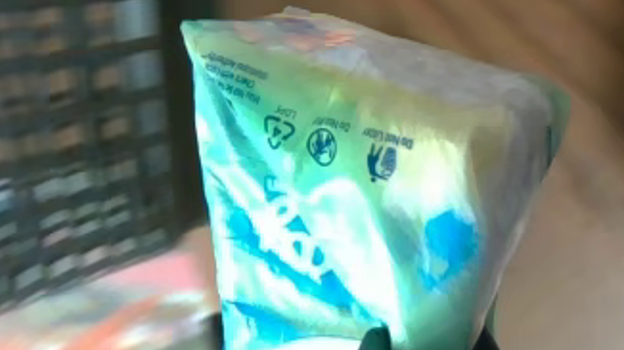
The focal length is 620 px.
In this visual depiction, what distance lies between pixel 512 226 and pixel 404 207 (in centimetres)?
1.4

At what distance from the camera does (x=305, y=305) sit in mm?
100

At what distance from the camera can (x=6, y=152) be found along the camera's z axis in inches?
15.63

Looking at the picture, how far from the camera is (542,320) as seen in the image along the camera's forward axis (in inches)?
6.37

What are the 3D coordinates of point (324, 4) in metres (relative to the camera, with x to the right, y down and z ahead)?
(0.006, -0.071, 0.259)

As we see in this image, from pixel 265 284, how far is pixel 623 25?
0.284ft

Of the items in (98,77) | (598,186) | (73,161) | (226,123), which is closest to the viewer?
(226,123)

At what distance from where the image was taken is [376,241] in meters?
0.082

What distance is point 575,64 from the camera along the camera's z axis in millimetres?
132

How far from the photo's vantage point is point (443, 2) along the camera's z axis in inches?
6.94

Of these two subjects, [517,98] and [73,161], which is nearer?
[517,98]

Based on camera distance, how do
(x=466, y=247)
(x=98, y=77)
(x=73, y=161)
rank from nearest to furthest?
(x=466, y=247), (x=98, y=77), (x=73, y=161)

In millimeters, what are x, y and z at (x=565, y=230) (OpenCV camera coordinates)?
(63, 14, 146)

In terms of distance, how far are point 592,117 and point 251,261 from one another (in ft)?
0.267

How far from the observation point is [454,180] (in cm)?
7.3

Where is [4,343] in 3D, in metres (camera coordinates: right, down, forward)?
(-0.447, 0.248, 1.014)

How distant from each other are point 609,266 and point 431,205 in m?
0.081

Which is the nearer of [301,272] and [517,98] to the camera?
[517,98]

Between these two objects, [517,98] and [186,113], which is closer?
[517,98]

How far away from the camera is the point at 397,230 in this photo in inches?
3.13

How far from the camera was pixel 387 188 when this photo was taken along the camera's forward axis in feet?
0.260

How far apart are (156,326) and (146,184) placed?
2.381 feet

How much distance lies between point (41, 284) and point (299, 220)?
16.81 inches
